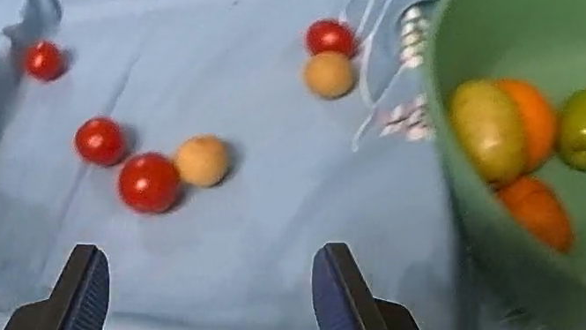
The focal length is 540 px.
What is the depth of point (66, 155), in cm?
31.7
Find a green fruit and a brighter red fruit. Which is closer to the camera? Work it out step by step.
Green fruit: pixel (484, 118), depth ~ 18.8 cm
Brighter red fruit: pixel (146, 182), depth ~ 25.9 cm
Depths: 18.8 < 25.9
Closer to the camera: green fruit
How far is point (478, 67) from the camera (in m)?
0.231
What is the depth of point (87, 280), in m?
0.097
